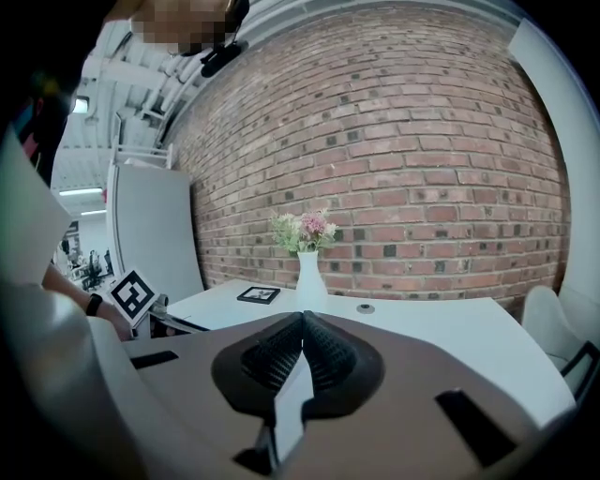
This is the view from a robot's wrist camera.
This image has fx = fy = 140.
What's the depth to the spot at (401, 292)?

438 mm

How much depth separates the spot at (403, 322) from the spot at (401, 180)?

73 mm

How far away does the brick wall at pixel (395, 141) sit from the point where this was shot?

374 mm

